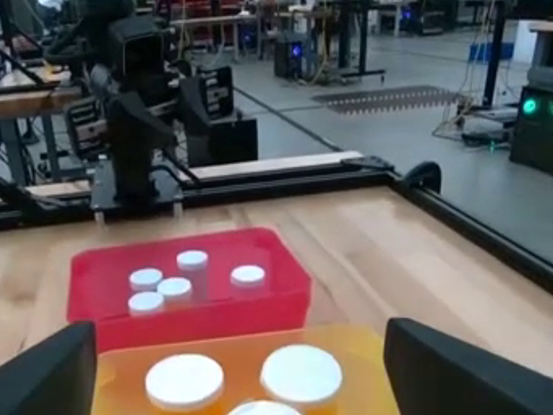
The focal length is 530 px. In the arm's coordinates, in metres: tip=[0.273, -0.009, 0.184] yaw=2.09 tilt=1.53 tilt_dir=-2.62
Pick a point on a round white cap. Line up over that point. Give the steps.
Round white cap: pixel (187, 375)
Spot straight below the gripper: below the image
Error right in the image ≈ -0.028 m
Error up in the image ≈ 0.162 m
Image right, in the arm's axes = (cos(yaw), sin(yaw)) = (cos(2.09), sin(2.09)) = (-0.496, 0.868)
Image up, in the arm's axes = (-sin(yaw), cos(yaw)) = (-0.868, -0.496)
Move = error right × image right + error up × image up = -0.028 × (-0.496, 0.868) + 0.162 × (-0.868, -0.496) = (-0.127, -0.105) m
Target = tip + move = (0.273, -0.009) + (-0.127, -0.105) = (0.146, -0.114) m
Distance to move = √((-0.127)² + (-0.105)²) = 0.165 m
Lined up before the move (within 0.02 m)? 0.165 ≥ 0.02, so no
